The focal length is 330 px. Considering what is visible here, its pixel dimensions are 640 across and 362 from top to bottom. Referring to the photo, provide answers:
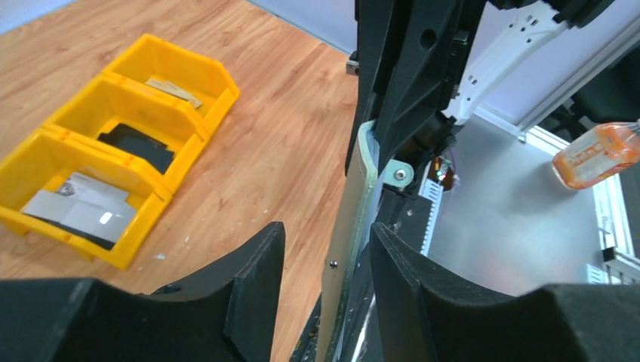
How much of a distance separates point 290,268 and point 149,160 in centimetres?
28.4

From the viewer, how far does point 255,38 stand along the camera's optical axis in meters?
0.747

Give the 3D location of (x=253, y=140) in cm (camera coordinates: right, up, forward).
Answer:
(-13.3, 8.1, 59.8)

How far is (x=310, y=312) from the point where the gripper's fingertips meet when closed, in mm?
362

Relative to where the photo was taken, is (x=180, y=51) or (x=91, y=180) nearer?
(x=91, y=180)

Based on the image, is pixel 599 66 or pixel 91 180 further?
pixel 599 66

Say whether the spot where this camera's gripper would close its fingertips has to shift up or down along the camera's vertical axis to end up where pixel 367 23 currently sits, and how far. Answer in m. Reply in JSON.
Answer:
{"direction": "up", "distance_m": 0.102}

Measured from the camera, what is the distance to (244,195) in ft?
1.760

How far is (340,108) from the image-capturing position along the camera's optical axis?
0.704 meters

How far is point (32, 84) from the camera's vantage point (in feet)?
1.752

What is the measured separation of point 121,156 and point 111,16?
424 mm

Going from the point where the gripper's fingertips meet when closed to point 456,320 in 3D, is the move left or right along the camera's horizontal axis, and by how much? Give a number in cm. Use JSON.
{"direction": "right", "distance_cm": 1.9}

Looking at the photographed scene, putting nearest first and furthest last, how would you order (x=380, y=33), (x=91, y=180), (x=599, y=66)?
(x=380, y=33), (x=91, y=180), (x=599, y=66)

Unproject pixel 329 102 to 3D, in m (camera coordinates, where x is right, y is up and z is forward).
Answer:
(0.008, 0.178, 0.706)

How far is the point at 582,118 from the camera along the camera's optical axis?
221.0cm

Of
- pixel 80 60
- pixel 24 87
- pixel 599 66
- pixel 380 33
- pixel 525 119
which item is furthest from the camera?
pixel 525 119

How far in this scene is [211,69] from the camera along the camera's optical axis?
22.55 inches

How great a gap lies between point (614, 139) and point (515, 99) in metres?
0.222

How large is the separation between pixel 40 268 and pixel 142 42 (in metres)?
0.378

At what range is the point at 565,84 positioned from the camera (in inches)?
28.69

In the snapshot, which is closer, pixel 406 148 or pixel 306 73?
pixel 406 148

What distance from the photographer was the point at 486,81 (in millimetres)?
498

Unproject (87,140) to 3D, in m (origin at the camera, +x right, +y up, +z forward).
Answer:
(-0.315, 0.058, 0.427)

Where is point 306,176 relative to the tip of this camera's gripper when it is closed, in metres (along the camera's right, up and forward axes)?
(-0.035, 0.034, 0.440)

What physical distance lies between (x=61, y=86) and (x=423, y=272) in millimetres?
689

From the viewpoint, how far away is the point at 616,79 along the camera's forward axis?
6.742 feet

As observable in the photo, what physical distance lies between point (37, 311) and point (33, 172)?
1.754 ft
